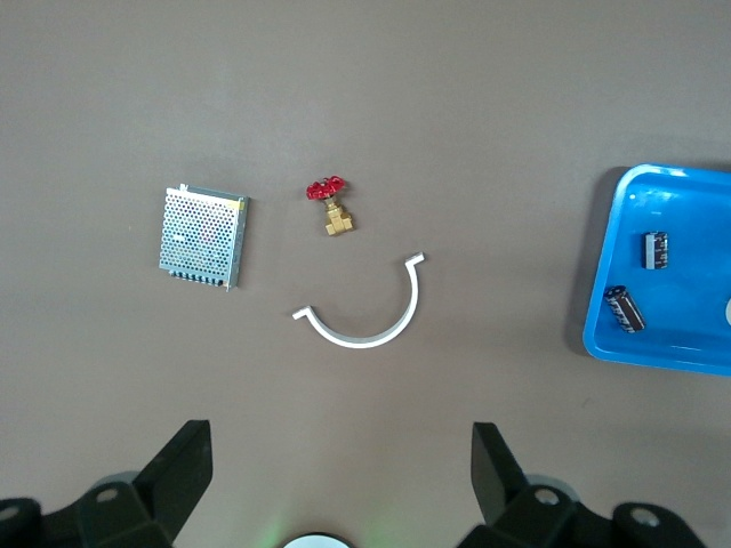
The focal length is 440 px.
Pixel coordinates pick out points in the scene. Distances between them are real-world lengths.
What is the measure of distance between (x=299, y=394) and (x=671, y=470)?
0.572 m

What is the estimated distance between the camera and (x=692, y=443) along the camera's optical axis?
652 mm

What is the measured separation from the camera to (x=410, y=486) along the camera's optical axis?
0.686 m

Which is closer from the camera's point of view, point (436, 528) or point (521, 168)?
point (521, 168)

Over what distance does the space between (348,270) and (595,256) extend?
1.121ft

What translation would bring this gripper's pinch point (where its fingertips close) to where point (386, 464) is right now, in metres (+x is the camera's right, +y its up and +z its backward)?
(0.037, -0.223, -0.516)

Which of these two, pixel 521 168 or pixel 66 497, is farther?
pixel 66 497

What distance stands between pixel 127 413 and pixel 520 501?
2.397 ft

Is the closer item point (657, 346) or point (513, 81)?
point (513, 81)

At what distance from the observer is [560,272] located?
613 mm

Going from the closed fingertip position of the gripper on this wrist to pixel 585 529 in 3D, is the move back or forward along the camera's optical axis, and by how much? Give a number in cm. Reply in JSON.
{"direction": "back", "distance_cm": 6.5}

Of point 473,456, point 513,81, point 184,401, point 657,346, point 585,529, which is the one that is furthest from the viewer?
point 184,401

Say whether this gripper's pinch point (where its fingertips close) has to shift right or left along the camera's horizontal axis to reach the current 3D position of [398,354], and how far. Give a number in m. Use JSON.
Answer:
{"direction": "right", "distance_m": 0.052}

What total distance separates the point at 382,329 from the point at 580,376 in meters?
0.297

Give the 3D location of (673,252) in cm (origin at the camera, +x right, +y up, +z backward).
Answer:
(41.6, 3.6, -60.0)

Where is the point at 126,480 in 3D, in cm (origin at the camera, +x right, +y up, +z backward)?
(-6.3, -5.2, -11.4)

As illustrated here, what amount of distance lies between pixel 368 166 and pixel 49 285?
0.504 metres

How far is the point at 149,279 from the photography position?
2.110ft

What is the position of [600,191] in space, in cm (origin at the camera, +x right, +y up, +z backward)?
(31.0, 11.8, -59.1)

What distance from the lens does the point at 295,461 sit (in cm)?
68.7

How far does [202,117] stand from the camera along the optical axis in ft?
1.957

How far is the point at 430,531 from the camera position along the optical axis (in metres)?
0.699

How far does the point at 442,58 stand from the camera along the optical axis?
56.9 cm

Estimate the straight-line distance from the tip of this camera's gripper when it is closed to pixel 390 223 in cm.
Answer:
47.0

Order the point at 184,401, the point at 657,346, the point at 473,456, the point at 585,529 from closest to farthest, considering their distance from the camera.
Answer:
1. the point at 585,529
2. the point at 473,456
3. the point at 657,346
4. the point at 184,401

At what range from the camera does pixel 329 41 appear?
0.571 meters

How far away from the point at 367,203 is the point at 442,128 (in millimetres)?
141
